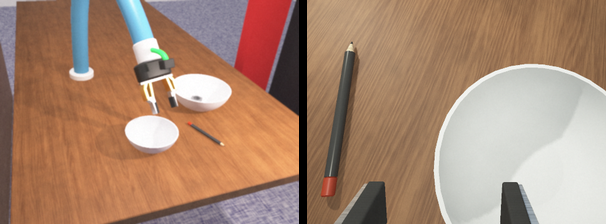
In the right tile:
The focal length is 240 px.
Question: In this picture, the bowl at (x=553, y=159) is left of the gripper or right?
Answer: right

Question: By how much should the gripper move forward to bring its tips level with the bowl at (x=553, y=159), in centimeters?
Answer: 7.9cm

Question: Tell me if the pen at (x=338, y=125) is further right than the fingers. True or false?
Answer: false

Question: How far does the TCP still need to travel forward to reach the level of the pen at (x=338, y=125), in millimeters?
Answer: 91mm

